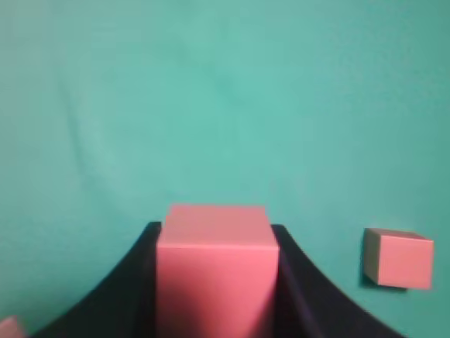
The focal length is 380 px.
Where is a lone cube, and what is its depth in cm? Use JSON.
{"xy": [399, 258], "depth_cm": 22.9}
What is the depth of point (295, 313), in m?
0.076
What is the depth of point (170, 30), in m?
0.273
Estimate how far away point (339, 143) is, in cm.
26.1
